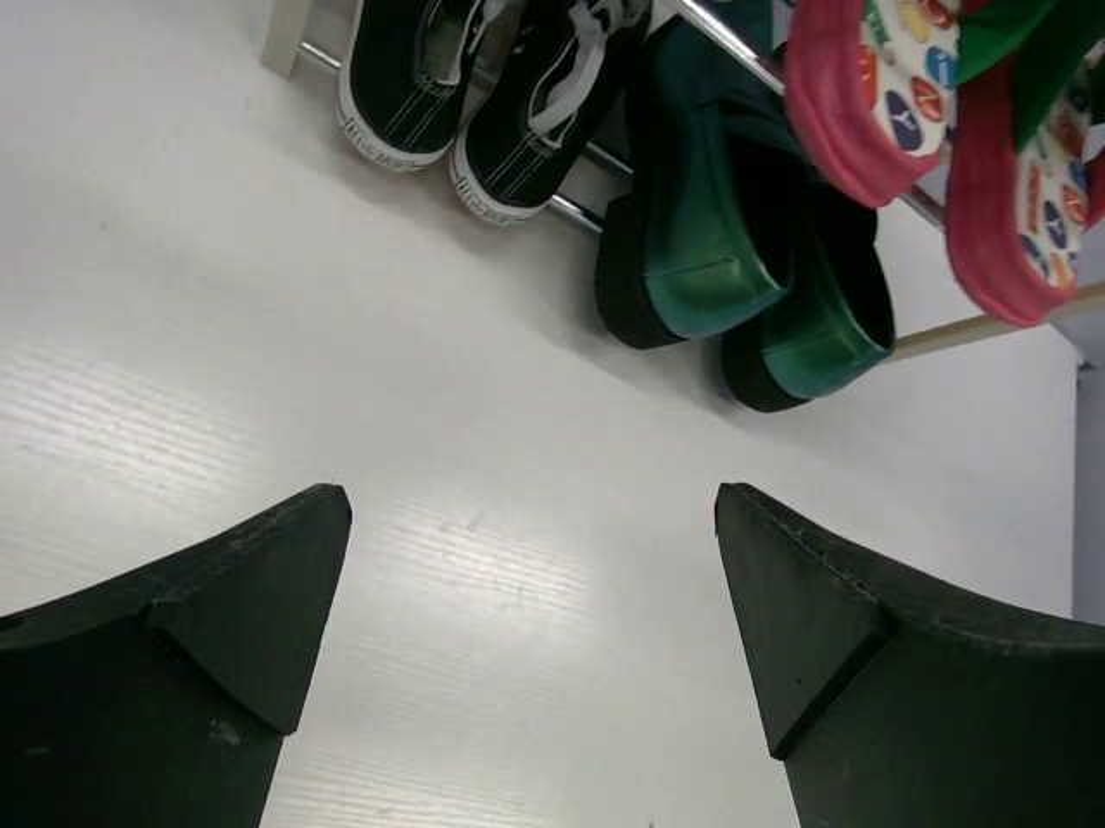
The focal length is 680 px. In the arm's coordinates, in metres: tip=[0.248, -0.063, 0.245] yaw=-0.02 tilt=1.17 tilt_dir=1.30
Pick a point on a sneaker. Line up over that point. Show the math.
Sneaker: pixel (577, 47)
Where the gripper would land: (312, 541)
Gap right in the image ≈ 0.098 m
Gap up in the image ≈ 0.261 m
Image right, in the arm's axes = (cos(yaw), sin(yaw)) = (cos(-0.02), sin(-0.02)) = (1.000, -0.020)
Image up, in the arm's axes = (-sin(yaw), cos(yaw)) = (0.020, 1.000)
Move = gap right · image right + gap up · image up = 0.098 · (1.000, -0.020) + 0.261 · (0.020, 1.000) = (0.103, 0.259) m
New position = tip + move = (0.248, -0.063) + (0.103, 0.259) = (0.351, 0.196) m
Length of the move = √(0.103² + 0.259²) = 0.279 m
Lined up already (within 0.02 m)? 0.279 ≥ 0.02, so no
